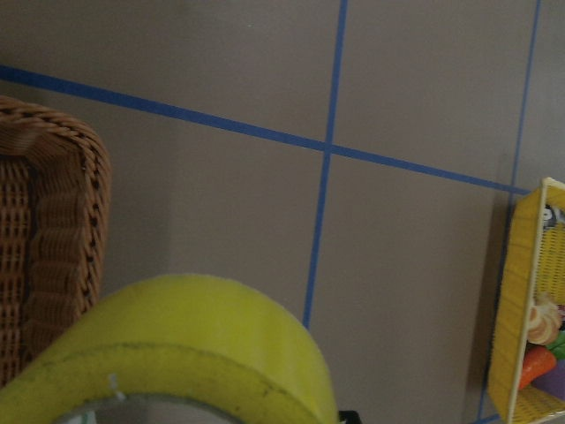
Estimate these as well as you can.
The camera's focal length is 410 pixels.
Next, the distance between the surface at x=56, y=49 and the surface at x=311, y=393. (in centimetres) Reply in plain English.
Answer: Taking depth into account, the surface at x=56, y=49 and the surface at x=311, y=393 are 31.2 centimeters apart.
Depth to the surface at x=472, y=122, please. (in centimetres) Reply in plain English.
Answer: The range from the camera to the surface at x=472, y=122 is 59.1 centimeters.
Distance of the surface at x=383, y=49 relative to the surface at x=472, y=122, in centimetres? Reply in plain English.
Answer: The distance from the surface at x=472, y=122 to the surface at x=383, y=49 is 20.0 centimeters.
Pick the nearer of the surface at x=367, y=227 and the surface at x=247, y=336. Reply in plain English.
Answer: For the surface at x=367, y=227 versus the surface at x=247, y=336, closer to the camera is the surface at x=247, y=336.
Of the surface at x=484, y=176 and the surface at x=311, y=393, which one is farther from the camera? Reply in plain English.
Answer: Between the surface at x=311, y=393 and the surface at x=484, y=176, the one lying at greater depth is the surface at x=484, y=176.
